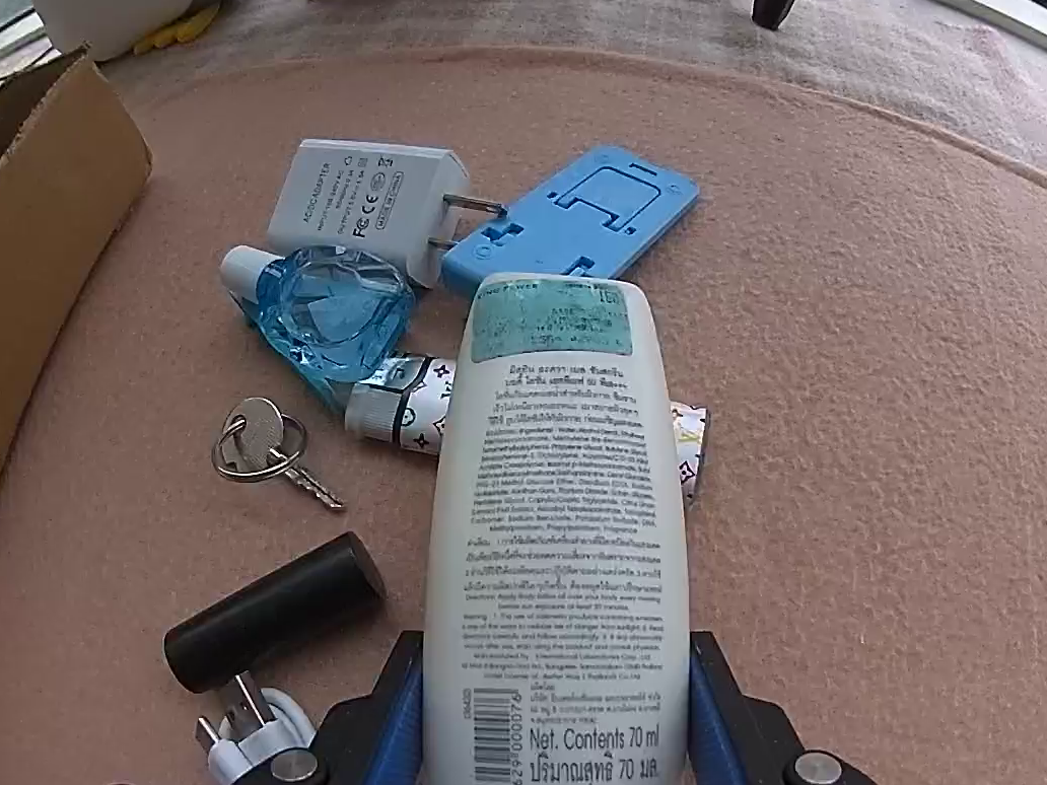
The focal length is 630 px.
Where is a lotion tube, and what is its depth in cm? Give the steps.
Pixel: (556, 573)
Edge pixels: (422, 643), (690, 643)
Apparent span = 690 - 422 = 268 px
Actual span ≈ 4.5 cm
Distance = focal length · actual span / apparent span = 630 · 4.5 / 268 = 10.6 cm
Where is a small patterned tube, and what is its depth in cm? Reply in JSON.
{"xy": [405, 414], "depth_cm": 13.7}
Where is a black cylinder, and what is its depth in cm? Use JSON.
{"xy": [276, 612], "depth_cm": 12.1}
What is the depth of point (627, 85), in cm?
17.4
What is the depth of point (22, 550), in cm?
13.9
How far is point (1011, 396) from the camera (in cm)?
12.9
